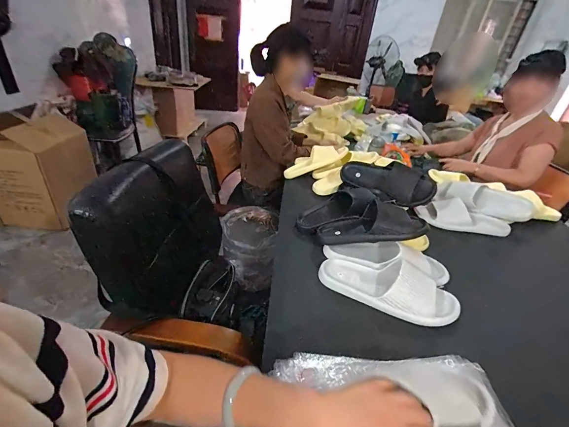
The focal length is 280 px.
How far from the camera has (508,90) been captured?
155.7 centimetres

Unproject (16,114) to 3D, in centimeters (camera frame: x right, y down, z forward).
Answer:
(-160.0, -59.2, 168.4)

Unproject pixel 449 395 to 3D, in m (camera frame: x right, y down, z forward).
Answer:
(0.207, 0.228, 0.354)

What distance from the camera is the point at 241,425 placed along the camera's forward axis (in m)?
0.320

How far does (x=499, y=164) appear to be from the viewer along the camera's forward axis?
5.000ft

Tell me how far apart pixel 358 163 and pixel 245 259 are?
1.772ft

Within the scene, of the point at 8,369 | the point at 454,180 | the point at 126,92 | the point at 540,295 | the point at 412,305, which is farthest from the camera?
the point at 126,92

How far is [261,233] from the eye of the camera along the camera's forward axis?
1.104 meters

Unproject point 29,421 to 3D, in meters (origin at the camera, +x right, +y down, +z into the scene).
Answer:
(-0.168, 0.137, 0.187)

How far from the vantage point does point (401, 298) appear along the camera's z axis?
0.554m

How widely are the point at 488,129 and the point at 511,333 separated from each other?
124.7 centimetres

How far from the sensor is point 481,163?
153.2cm

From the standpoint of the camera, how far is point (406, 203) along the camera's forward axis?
0.838 meters

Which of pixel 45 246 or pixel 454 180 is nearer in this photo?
pixel 454 180

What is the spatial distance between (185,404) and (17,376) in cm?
20.7

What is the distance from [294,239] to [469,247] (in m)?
0.609

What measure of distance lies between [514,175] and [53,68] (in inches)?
106.82

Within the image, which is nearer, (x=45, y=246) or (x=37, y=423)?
(x=37, y=423)

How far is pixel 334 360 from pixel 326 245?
0.983 feet

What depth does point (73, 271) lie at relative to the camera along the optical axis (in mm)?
1565

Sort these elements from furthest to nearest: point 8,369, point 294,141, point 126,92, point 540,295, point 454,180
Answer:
point 126,92
point 294,141
point 454,180
point 540,295
point 8,369

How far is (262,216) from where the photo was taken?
1100 millimetres

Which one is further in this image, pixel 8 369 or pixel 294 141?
pixel 294 141
